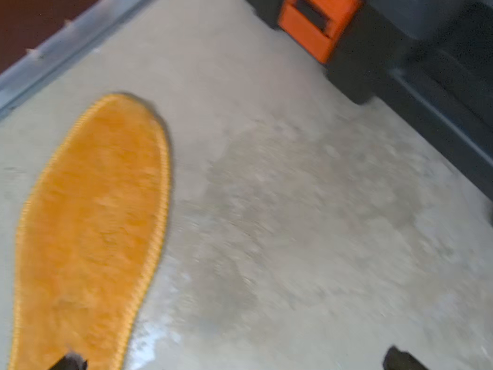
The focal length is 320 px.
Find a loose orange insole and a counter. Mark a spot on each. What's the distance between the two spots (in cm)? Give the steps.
Loose orange insole: at (95, 221), depth ~ 18.0 cm
Counter: at (280, 211), depth ~ 19.9 cm
Difference across the image ~ 10.8 cm
Depth difference = 19.9 - 18.0 = 1.9 cm
Total distance = sqrt(difference across the image**2 + depth difference**2) = sqrt(10.8**2 + 1.9**2) = 11.0 cm
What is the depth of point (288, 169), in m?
0.20
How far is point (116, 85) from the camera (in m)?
0.20
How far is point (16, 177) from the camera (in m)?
0.19
